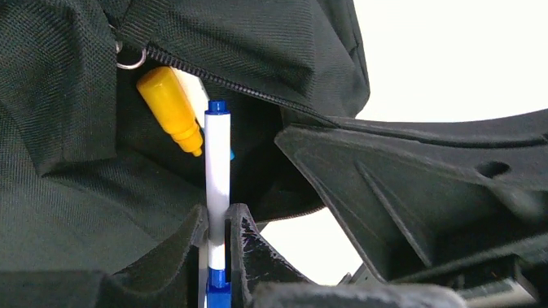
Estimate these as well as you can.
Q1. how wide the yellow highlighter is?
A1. In reality, the yellow highlighter is 2.0 cm wide.

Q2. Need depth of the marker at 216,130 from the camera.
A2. As far as I can tell, the marker at 216,130 is 13.4 cm from the camera.

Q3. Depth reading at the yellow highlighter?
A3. From where the picture was taken, the yellow highlighter is about 18.5 cm away.

